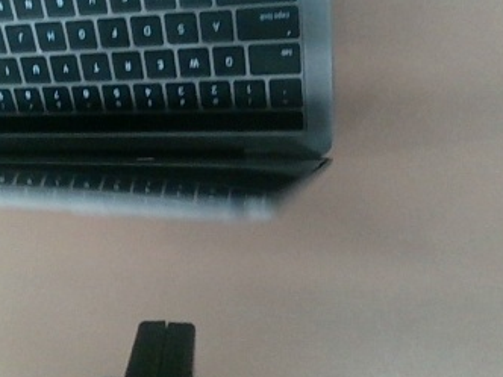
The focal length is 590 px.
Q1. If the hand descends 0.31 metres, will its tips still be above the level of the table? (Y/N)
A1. N

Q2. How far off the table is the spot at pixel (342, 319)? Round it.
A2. Its height is 0.00 metres.

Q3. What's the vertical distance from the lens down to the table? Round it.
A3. The camera is at 0.29 metres.

